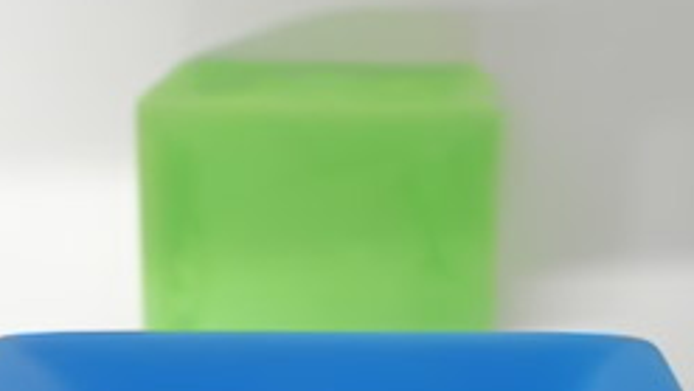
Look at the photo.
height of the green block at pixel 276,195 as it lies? 5.2 centimeters
